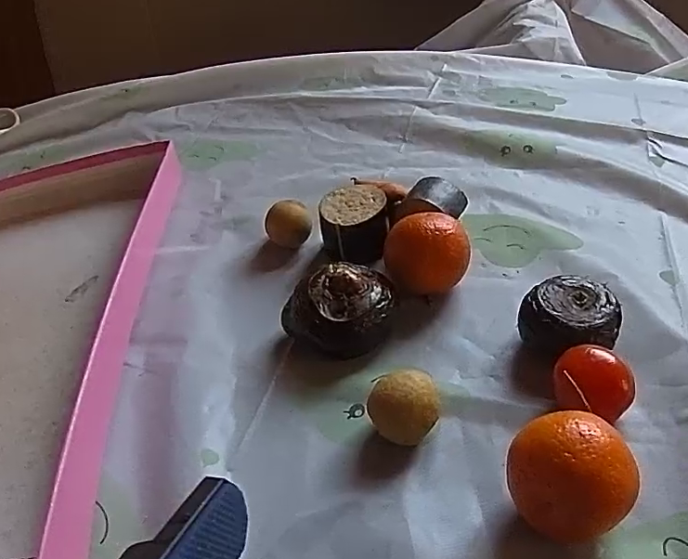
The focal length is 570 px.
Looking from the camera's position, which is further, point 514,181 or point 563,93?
point 563,93

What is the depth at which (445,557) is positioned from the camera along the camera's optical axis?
160 mm

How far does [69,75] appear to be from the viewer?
1631mm

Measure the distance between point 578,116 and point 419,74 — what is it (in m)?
0.151

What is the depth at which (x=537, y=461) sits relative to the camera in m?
0.148

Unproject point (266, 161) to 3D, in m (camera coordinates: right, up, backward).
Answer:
(-0.056, 0.081, -0.391)

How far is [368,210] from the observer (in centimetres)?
28.1

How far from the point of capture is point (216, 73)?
506mm

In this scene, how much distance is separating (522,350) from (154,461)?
15.5 centimetres

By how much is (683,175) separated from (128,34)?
5.205ft

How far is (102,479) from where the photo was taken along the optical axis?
20.3 centimetres

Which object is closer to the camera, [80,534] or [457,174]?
[80,534]

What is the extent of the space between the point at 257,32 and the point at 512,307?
1.331 metres

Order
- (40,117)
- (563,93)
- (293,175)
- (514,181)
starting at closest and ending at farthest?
(514,181), (293,175), (563,93), (40,117)

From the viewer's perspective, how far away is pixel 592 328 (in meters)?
0.202

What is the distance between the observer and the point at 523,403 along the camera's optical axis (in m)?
0.204

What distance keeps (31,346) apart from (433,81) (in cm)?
36.6

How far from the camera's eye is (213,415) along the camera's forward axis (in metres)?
0.221

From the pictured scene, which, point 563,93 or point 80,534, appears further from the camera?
point 563,93

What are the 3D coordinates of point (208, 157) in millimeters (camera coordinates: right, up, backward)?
(-103, 89, -409)

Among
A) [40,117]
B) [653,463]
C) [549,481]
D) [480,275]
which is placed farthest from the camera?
[40,117]

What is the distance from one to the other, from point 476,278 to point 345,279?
2.75 inches

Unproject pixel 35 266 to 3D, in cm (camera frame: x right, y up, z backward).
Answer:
(-19.8, 1.1, -32.5)
